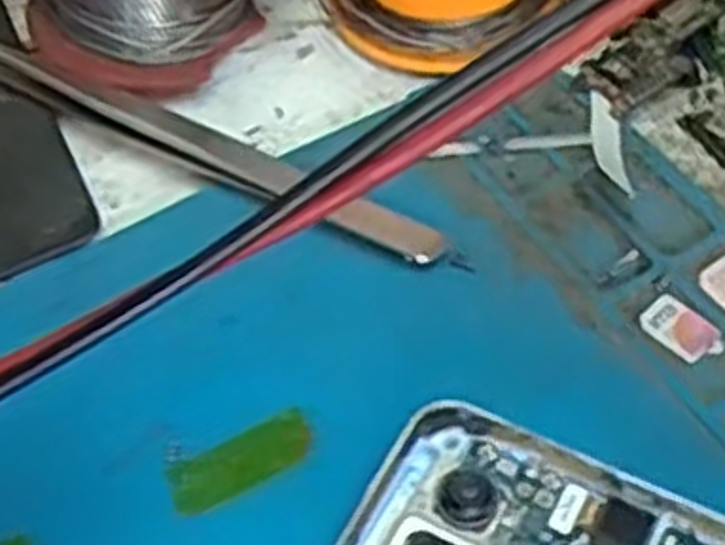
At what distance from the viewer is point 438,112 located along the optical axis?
6.36 inches

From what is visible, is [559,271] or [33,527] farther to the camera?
[559,271]

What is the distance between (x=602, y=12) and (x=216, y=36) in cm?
11.8

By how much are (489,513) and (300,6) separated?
13.6 cm

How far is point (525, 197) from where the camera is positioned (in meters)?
0.229

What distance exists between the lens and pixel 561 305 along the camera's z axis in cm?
21.4

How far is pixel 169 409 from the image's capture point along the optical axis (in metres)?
0.207

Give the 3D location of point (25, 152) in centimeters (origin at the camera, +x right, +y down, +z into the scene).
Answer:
(-6.9, -2.5, 24.7)

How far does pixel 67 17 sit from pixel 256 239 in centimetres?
10.7

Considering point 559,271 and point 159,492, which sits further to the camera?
point 559,271

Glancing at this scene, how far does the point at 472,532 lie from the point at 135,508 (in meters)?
0.055

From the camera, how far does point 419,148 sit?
0.164 m

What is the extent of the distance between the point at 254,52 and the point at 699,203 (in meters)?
0.103

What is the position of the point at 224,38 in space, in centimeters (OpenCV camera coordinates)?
(-3.0, -5.0, 25.6)

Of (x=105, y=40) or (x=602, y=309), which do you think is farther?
(x=105, y=40)

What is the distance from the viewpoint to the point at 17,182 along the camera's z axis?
0.242 metres

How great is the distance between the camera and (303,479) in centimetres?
19.7

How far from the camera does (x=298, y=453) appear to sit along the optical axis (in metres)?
0.200

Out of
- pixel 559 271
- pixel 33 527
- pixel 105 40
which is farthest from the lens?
pixel 105 40

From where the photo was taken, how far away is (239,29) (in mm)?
259

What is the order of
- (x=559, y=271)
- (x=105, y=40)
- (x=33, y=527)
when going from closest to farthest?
(x=33, y=527) < (x=559, y=271) < (x=105, y=40)

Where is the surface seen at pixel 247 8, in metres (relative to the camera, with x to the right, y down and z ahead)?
(-0.025, -0.058, 0.259)

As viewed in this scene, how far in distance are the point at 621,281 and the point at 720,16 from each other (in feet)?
0.236
